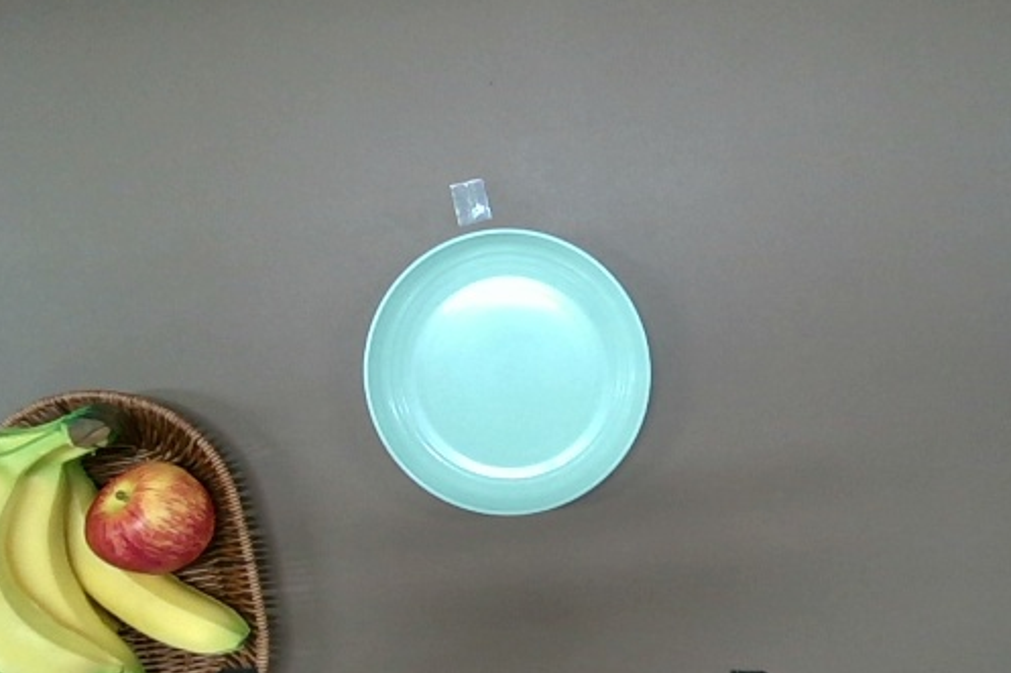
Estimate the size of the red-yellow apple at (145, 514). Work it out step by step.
Actual span ≈ 7.6 cm
Opposite edges: (111, 480), (191, 560)
Apparent span = √((191 − 111)² + (560 − 480)²) = 113 px
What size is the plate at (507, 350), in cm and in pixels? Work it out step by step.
Actual span ≈ 19.7 cm
Opposite edges: (365, 372), (649, 372)
Apparent span = 649 − 365 = 284 px
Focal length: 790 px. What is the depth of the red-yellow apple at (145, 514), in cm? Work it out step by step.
Depth = focal length × actual span ÷ apparent span = 790 × 7.6 ÷ 113 = 53.1 cm
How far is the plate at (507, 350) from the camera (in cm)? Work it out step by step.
Depth = focal length × actual span ÷ apparent span = 790 × 19.7 ÷ 284 = 54.8 cm
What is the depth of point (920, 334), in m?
0.56
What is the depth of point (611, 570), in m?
0.58
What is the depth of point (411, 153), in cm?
55.6
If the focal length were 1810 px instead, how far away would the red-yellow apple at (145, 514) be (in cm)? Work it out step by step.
Depth = focal length × actual span ÷ apparent span = 1810 × 7.6 ÷ 113 = 121.7 cm
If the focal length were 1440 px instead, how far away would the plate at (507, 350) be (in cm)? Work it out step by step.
Depth = focal length × actual span ÷ apparent span = 1440 × 19.7 ÷ 284 = 99.9 cm
